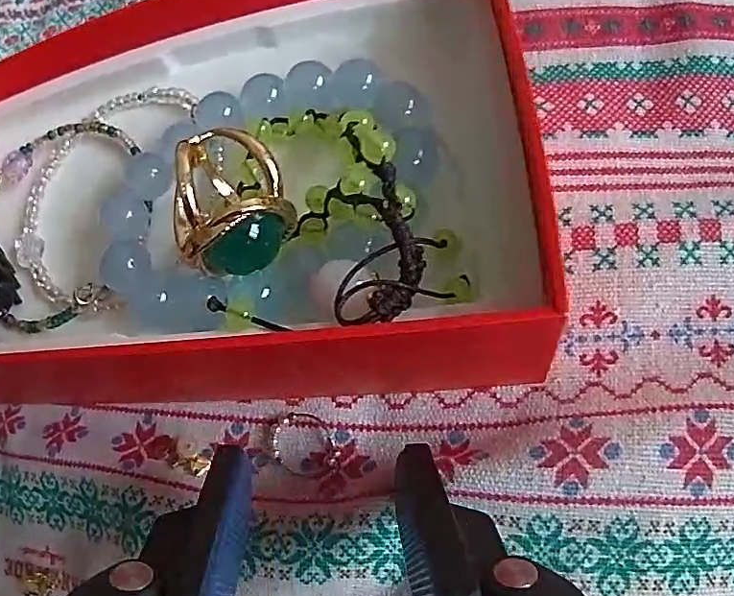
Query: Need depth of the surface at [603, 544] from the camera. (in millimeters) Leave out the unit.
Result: 117
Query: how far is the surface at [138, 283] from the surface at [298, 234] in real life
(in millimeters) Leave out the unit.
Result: 39
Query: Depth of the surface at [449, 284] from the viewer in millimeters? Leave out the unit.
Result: 112
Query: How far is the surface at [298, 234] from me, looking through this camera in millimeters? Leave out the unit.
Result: 118
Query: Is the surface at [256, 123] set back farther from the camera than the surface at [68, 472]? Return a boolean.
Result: false
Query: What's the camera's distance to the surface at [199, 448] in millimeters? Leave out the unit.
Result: 154
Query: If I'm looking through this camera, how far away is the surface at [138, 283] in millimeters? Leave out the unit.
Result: 126
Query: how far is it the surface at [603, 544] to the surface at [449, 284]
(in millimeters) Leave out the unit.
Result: 69
